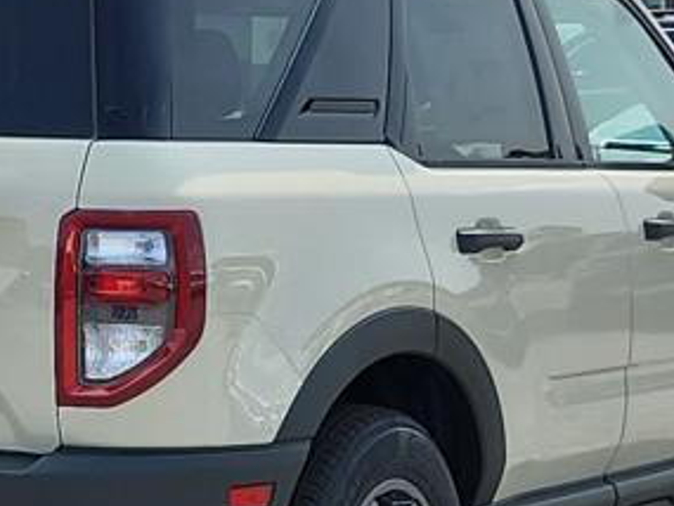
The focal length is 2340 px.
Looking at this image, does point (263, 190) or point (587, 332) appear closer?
point (263, 190)

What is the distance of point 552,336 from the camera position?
5.67m

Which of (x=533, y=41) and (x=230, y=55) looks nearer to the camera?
(x=230, y=55)

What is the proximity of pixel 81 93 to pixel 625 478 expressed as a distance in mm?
2156

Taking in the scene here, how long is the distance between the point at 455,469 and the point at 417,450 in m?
0.41

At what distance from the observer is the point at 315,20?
5.13m

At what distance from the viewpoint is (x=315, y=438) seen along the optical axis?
4.93m

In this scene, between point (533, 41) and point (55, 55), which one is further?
point (533, 41)

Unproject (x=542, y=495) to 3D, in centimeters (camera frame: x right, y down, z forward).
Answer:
(50, 59, 575)

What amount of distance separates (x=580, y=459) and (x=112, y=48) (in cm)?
188

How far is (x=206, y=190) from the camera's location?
4.57 metres

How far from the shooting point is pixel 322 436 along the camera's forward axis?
195 inches

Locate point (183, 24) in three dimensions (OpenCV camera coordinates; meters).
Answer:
(-0.31, -0.46, 4.74)

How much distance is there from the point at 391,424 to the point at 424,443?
0.40 feet

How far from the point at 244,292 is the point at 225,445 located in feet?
1.00

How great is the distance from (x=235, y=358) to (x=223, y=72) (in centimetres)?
62

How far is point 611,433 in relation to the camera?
6006mm

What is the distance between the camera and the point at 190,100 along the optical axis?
4698 mm

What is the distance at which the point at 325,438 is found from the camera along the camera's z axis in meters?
4.96

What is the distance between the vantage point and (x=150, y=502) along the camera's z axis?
450 cm

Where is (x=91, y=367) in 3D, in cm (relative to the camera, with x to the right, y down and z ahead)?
(-47, 22, 449)
